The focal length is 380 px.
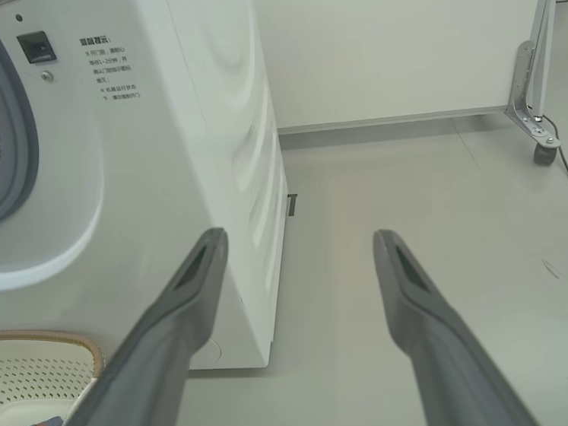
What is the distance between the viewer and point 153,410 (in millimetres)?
63

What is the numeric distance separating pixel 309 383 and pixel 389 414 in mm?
116

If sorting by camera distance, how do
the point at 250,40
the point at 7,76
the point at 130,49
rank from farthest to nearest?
the point at 250,40 > the point at 7,76 > the point at 130,49

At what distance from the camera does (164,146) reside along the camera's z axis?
0.314 metres

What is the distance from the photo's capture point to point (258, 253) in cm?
52.9

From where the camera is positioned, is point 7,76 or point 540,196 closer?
point 7,76

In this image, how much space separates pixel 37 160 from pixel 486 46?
0.907 metres

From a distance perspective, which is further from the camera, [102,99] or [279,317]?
[279,317]

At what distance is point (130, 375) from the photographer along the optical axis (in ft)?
0.216

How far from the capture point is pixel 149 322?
78mm

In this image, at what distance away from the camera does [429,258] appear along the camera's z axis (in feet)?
2.237

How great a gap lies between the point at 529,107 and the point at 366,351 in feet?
2.529

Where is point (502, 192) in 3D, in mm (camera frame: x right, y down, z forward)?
(466, -46, 802)

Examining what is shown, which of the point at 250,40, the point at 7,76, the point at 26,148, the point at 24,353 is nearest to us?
the point at 7,76

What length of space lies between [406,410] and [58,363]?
0.469m

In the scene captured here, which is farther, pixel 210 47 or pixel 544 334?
pixel 544 334

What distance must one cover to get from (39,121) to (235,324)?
0.299m

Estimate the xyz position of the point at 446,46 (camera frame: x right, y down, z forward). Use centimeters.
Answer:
(36.1, -37.3, 85.1)

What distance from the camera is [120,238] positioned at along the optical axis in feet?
1.233

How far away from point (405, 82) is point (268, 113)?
1.205 feet

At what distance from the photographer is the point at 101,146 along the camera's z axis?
31.7 centimetres

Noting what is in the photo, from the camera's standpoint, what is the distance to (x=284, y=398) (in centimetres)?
51.2

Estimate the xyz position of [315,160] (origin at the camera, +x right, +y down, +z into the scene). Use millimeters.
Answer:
(84, -150, 1066)
